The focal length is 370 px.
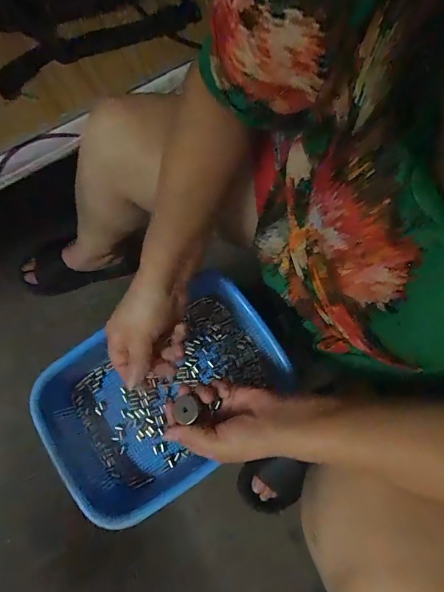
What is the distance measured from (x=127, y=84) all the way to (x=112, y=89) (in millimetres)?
22

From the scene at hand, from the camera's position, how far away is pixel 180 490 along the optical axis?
16.22 inches

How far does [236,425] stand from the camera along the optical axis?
35.5 centimetres

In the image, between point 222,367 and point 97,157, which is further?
point 222,367

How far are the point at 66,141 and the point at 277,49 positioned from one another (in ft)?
1.043

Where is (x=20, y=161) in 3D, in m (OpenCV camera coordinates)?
(-0.257, -0.172, 0.469)

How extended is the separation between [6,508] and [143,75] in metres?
0.855

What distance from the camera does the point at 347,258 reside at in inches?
13.85

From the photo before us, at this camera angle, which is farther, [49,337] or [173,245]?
[49,337]

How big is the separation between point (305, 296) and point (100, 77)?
16.08 inches

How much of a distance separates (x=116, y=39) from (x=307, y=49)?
328mm

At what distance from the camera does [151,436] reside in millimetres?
485

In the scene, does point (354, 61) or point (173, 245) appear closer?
point (354, 61)

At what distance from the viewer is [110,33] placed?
0.472m

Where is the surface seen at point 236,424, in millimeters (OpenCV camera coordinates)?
(14, 124, 356)

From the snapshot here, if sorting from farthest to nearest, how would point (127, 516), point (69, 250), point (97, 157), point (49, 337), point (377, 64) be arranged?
point (49, 337)
point (69, 250)
point (97, 157)
point (127, 516)
point (377, 64)

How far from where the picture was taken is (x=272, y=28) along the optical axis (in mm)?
271

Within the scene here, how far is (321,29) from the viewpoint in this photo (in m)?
0.247

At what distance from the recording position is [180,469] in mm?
474

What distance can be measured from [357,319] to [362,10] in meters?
0.273

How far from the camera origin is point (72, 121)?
46.8cm

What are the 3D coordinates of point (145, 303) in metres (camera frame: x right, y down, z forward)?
(-0.074, 0.007, 0.354)

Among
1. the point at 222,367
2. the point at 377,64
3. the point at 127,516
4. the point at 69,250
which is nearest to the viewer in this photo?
the point at 377,64
